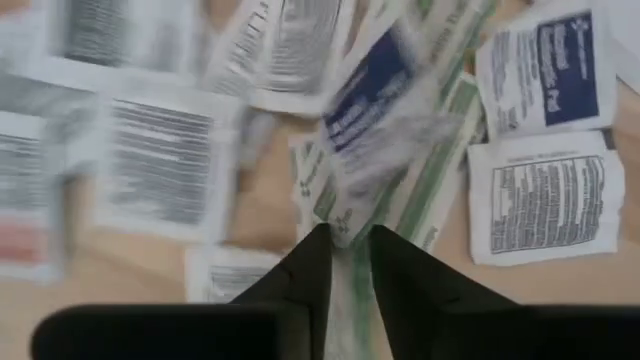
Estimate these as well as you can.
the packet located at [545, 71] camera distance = 12 cm
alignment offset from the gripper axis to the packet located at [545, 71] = 7 cm to the right and 5 cm up
